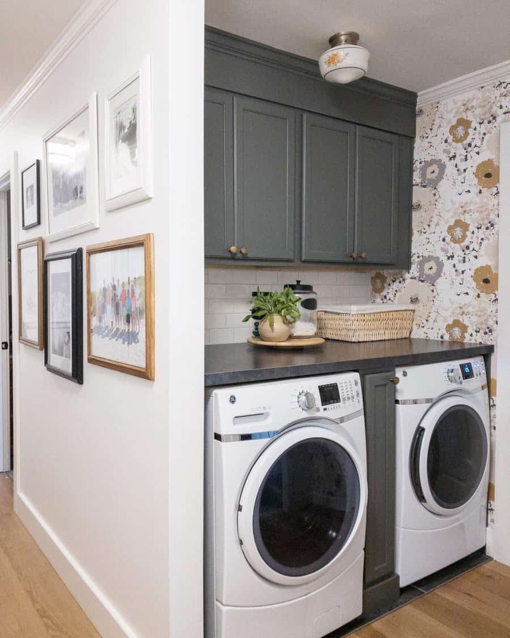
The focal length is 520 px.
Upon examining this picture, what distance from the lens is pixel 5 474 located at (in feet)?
11.6

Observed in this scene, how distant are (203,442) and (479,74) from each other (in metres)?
2.19

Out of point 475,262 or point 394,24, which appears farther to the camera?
point 475,262

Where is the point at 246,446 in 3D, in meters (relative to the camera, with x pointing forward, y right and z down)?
(1.68, -0.03, 0.41)

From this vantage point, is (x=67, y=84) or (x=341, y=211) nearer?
(x=67, y=84)

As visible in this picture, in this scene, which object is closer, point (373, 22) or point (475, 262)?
point (373, 22)

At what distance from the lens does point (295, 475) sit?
179 cm

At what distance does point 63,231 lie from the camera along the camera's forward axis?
225 cm

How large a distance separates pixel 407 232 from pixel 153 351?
184cm

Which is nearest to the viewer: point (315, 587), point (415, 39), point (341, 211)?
point (315, 587)

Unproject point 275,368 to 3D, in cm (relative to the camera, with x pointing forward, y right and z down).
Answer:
(181, 7, 17)

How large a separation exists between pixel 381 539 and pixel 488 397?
2.99 ft

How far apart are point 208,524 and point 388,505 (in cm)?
85

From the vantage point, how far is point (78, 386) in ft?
7.07

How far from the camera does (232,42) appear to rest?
2.19 meters

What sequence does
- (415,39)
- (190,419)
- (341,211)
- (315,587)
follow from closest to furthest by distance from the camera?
(190,419), (315,587), (415,39), (341,211)

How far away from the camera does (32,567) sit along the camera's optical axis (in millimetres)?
2420

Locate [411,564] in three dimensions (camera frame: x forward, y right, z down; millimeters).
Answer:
(2244, 669, 1052)

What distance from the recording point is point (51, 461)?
247 cm

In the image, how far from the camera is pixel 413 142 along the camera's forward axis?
2.90 m

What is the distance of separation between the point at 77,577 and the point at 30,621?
0.22 meters

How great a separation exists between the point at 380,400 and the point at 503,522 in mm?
1015

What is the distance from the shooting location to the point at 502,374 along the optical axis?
2496mm
